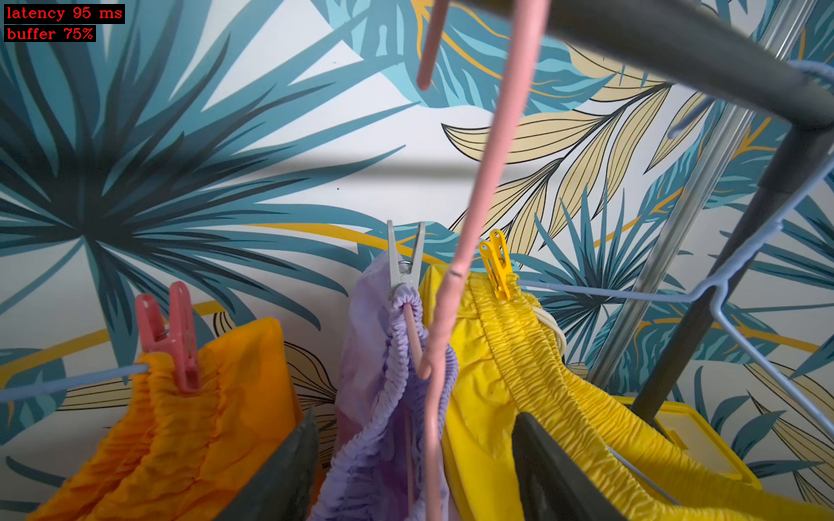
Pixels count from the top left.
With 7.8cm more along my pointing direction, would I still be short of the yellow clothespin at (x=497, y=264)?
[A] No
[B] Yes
B

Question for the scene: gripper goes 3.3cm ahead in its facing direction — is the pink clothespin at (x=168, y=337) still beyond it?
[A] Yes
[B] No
A

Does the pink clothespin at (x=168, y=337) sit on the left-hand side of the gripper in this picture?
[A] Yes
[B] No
A

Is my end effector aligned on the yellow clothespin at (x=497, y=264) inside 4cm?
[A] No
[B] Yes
A

